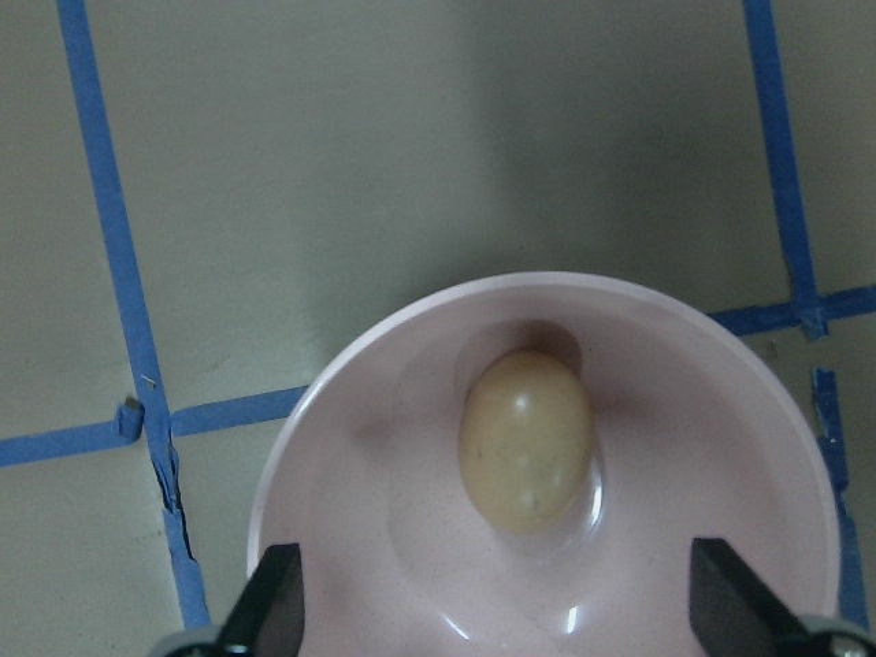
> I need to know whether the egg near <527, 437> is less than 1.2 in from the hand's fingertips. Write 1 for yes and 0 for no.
0
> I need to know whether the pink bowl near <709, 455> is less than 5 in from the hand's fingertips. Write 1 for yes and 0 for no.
1
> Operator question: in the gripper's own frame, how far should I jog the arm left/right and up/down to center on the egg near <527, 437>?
right 0.5 in / up 0.9 in
